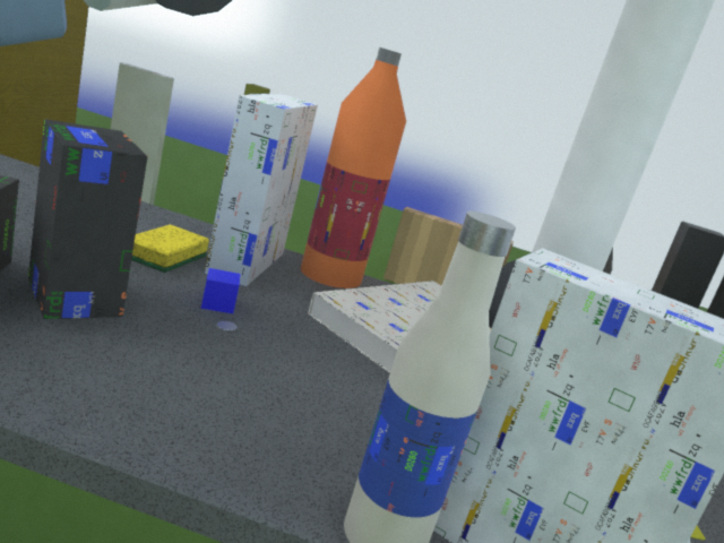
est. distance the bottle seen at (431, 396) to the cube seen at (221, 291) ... 37.5 centimetres
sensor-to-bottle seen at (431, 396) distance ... 37.0 centimetres
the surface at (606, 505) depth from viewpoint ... 38.2 centimetres
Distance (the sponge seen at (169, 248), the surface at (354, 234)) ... 23.0 centimetres
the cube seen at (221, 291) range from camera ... 68.8 centimetres
